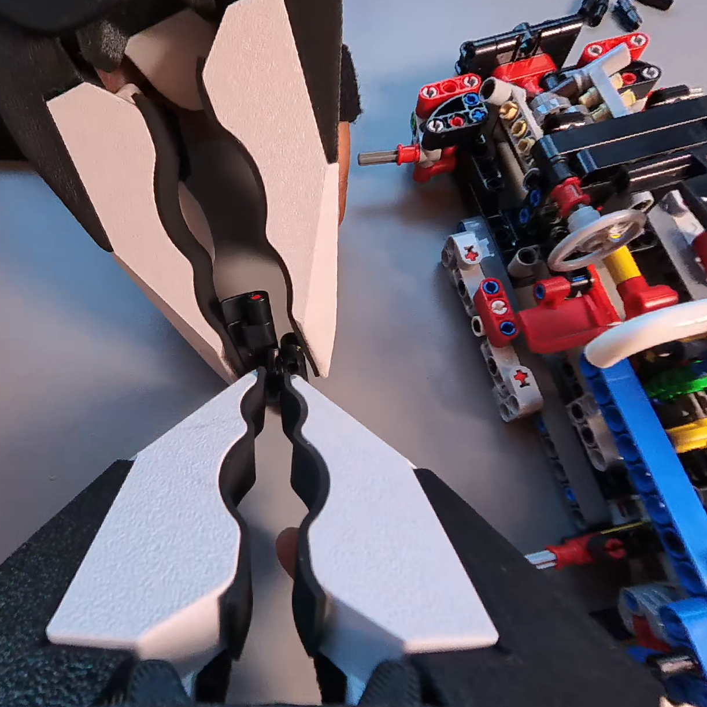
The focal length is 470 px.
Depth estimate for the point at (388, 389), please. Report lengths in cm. 17.8
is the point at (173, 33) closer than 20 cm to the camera Yes.
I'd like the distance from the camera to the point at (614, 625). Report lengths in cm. 14.5
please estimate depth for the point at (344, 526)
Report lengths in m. 0.078
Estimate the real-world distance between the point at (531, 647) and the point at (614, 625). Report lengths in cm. 10.7
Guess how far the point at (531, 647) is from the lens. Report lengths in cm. 6.2
